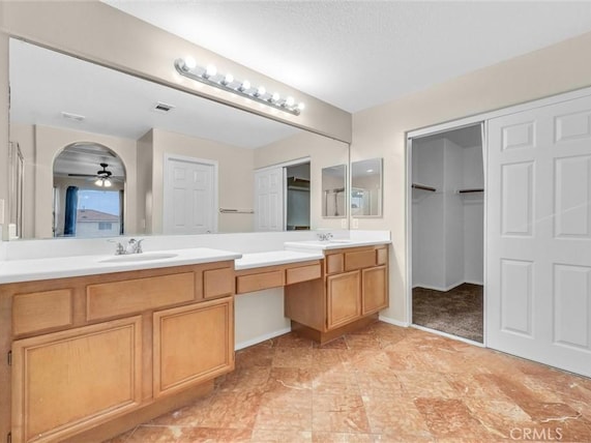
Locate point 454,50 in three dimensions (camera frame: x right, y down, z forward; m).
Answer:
(1.17, -1.26, 2.04)

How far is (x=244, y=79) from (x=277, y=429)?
2371mm

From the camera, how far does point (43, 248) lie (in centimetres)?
155

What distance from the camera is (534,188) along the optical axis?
2.06m

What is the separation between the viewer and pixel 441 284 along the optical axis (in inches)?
161

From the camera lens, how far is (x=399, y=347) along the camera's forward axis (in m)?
2.33

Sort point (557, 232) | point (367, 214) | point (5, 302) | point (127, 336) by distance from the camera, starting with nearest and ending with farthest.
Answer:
point (5, 302)
point (127, 336)
point (557, 232)
point (367, 214)

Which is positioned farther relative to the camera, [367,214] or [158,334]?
[367,214]

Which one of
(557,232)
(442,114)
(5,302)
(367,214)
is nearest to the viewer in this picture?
(5,302)

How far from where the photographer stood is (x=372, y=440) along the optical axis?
52.6 inches

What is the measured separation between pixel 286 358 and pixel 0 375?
1571 millimetres

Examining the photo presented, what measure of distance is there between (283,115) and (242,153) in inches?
21.1

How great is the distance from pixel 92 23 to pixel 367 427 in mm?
2627

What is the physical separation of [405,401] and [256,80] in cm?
252

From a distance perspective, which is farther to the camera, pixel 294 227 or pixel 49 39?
pixel 294 227

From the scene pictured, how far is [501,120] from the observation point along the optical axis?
7.27 ft

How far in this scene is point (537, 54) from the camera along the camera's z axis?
6.63ft

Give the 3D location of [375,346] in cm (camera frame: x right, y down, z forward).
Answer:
(68, 105, 236)

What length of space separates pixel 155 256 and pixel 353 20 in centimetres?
192

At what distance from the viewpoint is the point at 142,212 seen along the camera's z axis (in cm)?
188

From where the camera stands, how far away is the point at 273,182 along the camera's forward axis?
8.53 feet

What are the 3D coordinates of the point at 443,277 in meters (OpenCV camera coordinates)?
(2.17, 0.82, 4.08)
